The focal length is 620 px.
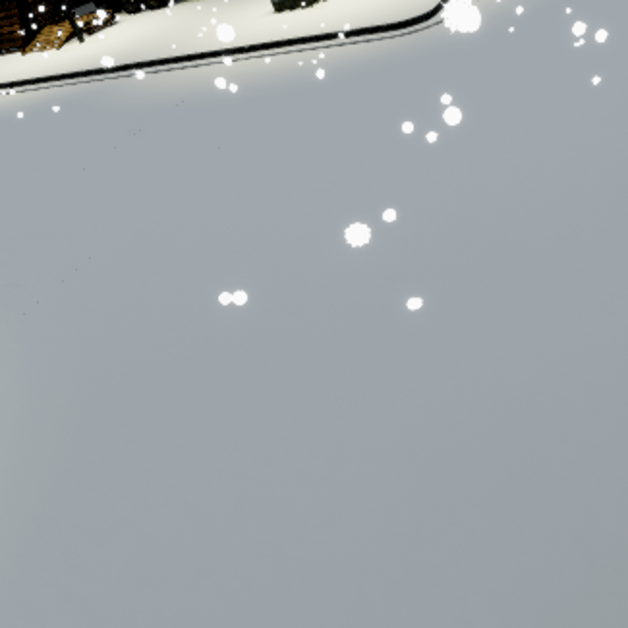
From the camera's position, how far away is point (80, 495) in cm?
581

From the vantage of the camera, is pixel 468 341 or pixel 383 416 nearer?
pixel 383 416

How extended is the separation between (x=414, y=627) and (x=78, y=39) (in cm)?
2751

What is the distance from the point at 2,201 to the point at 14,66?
1489 cm

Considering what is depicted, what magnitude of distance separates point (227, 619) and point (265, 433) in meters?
1.68

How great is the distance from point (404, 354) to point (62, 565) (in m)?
3.28

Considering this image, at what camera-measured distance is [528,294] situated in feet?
19.8

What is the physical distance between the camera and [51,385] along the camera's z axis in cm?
741

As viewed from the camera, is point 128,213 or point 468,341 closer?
point 468,341

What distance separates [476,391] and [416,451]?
789mm

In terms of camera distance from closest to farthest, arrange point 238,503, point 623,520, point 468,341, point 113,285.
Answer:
1. point 623,520
2. point 238,503
3. point 468,341
4. point 113,285

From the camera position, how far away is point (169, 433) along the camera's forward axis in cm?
610

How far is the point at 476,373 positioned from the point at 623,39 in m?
9.59

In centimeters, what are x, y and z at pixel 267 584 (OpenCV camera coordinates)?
(-29, 189, 441)

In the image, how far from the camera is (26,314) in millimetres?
9021

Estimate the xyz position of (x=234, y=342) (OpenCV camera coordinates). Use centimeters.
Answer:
(-79, 32, 696)

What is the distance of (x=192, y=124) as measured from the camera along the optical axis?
14287 millimetres

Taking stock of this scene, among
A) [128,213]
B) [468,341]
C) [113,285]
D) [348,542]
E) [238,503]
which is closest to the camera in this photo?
[348,542]

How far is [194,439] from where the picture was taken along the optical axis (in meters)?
5.92

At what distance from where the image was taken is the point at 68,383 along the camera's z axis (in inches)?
288

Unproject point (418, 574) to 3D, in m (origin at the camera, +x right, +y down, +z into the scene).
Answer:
(0.72, 1.75, 4.05)

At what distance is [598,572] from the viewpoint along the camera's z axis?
3608 mm
